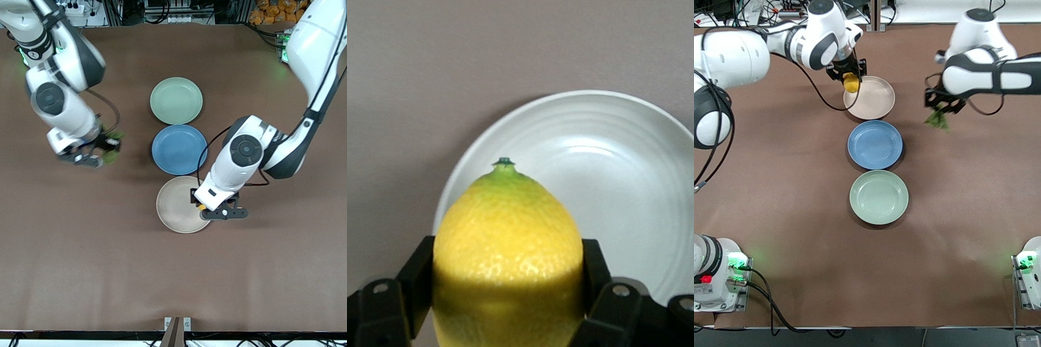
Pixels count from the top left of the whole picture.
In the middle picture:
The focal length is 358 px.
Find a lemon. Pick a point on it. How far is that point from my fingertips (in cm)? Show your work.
Where the fingertips would meet: at (510, 265), depth ≈ 16.4 cm
Lemon: at (509, 250), depth ≈ 11.3 cm
Forward = object depth - fingertip depth = 11.3 - 16.4 = -5.1 cm
Right of the fingertips ≈ 0.3 cm
Down from the fingertips ≈ -2.4 cm
Distance = √(forward² + right² + down²) = √((-5.1)² + 0.3² + (-2.4)²) = 5.6 cm
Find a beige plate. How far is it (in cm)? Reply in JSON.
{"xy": [650, 182], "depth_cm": 25.1}
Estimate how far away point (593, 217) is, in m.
0.25
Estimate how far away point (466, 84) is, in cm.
23.9
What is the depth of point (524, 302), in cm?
11.0
